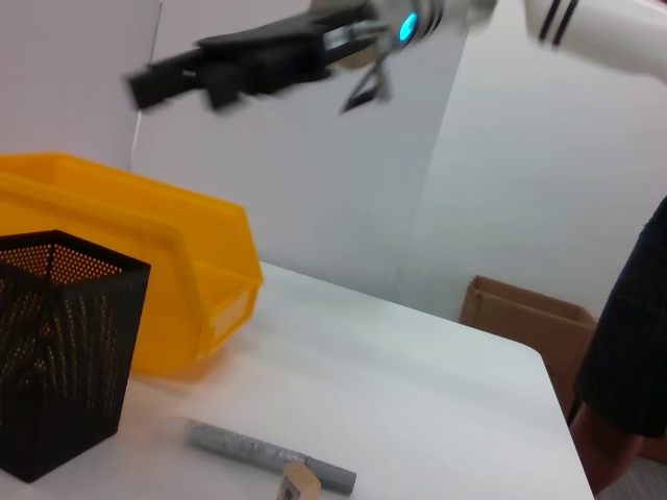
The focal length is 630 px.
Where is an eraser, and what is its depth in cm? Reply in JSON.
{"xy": [297, 482], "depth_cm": 33.1}
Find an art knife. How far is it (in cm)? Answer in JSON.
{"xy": [262, 451], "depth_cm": 38.9}
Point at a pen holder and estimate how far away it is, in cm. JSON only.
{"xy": [63, 359], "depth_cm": 31.8}
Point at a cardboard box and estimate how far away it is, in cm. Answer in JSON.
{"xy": [526, 318], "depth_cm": 246.4}
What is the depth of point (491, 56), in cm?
261.2
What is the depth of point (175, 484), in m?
0.35
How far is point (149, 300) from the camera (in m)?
0.45
